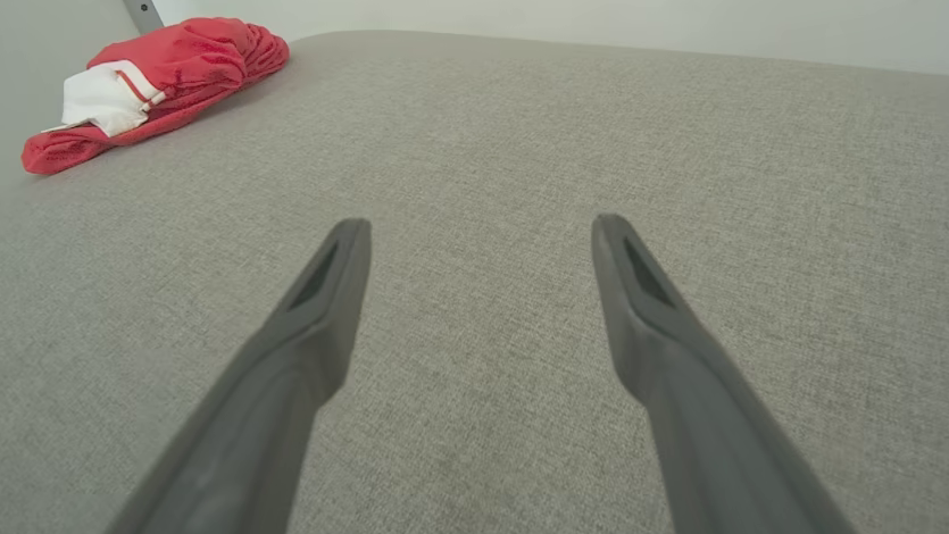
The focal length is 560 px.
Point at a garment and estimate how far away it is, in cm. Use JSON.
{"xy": [155, 84], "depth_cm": 40.7}
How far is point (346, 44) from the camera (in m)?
0.532
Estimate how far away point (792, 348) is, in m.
0.176
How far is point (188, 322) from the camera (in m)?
0.247
